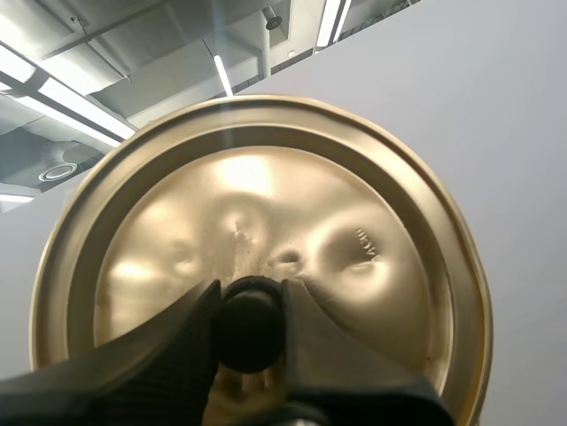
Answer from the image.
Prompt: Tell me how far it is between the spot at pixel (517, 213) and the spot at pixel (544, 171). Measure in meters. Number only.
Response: 0.047

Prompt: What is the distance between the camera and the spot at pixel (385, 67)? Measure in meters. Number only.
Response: 0.343

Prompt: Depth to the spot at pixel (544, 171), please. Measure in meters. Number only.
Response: 0.328

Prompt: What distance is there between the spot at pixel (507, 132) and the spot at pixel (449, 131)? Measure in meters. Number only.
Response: 0.055

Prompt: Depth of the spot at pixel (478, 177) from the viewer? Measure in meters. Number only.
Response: 0.333

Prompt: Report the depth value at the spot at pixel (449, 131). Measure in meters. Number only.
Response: 0.336

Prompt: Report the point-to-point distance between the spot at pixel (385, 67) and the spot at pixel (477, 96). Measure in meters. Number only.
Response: 0.093

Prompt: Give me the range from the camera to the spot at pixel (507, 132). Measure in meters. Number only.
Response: 0.332

